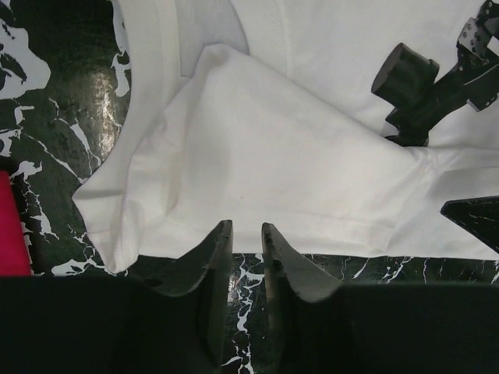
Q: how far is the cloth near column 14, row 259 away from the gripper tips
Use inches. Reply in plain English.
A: It measures 6.1 inches.
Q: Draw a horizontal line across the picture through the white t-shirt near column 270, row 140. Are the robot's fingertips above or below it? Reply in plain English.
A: In the picture, the robot's fingertips are below the white t-shirt near column 270, row 140.
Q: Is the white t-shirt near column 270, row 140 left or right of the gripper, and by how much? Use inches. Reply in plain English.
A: Probably 0.6 inches to the right.
